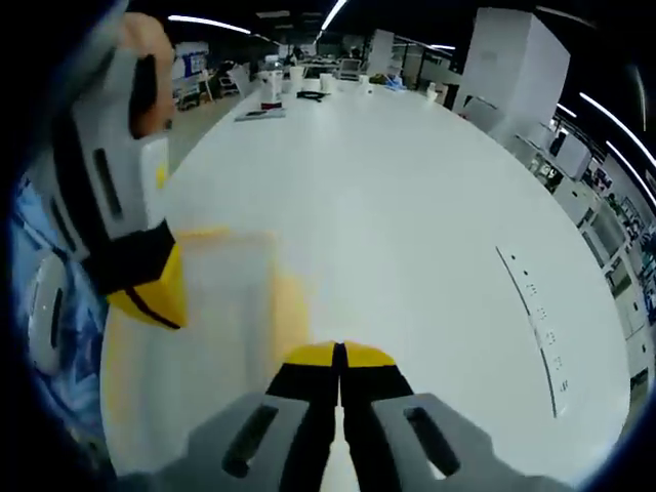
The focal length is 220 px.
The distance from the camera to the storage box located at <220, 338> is 164 mm.
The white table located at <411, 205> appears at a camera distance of 311 mm.
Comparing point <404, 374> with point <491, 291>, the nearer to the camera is point <404, 374>.
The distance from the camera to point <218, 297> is 189 mm.
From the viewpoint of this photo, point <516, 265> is 257 mm away.
